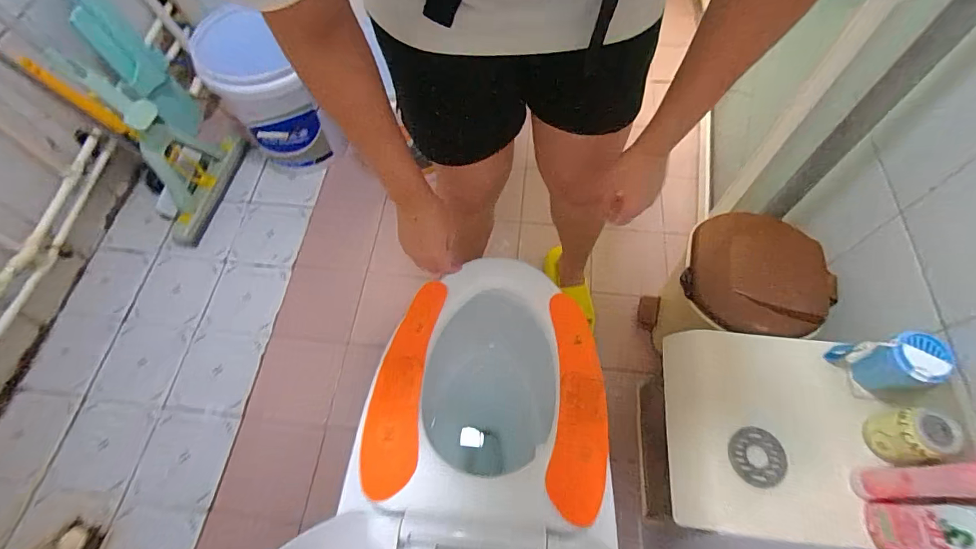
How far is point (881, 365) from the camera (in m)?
0.617
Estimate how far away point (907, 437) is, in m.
0.591
